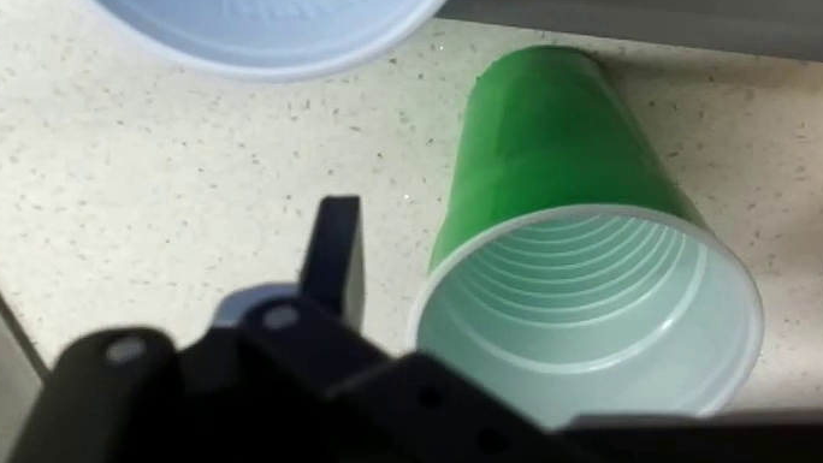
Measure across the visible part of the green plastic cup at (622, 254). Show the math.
Actual size: about 8.1 cm
Opposite edges: (447, 208), (756, 290)
Apparent size = sqrt((756 - 447)^2 + (290 - 208)^2) = 320 px
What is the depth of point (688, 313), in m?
0.258
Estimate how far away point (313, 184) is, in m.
0.349
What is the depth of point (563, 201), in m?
0.210
